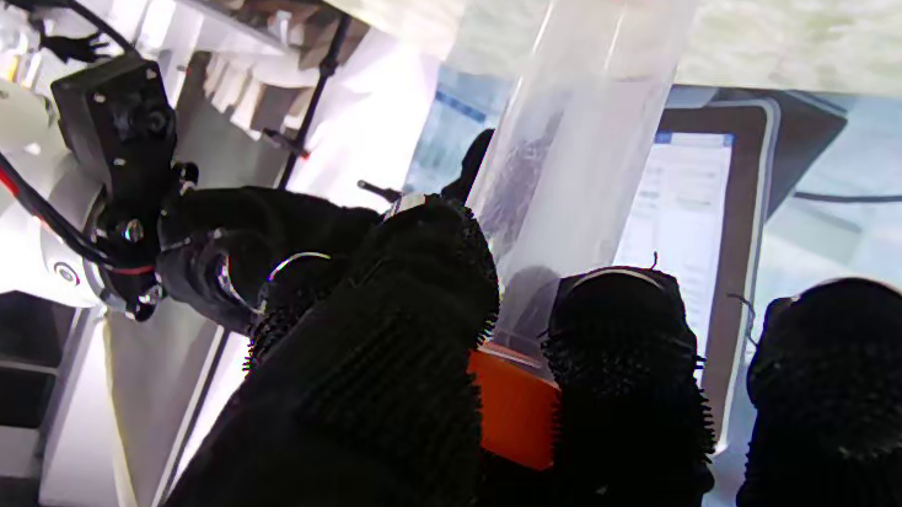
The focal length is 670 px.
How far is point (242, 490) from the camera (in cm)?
6.0
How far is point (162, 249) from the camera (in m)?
0.28
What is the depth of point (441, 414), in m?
0.07
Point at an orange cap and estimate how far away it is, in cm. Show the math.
Pixel: (513, 414)
Opposite edges: (507, 458), (517, 352)
Apparent size = sqrt((517 - 507)^2 + (458 - 352)^2) = 106 px
True size: about 2.0 cm
Distance from the camera = focal length * true size / apparent size = 670 * 2.0 / 106 = 12.6 cm
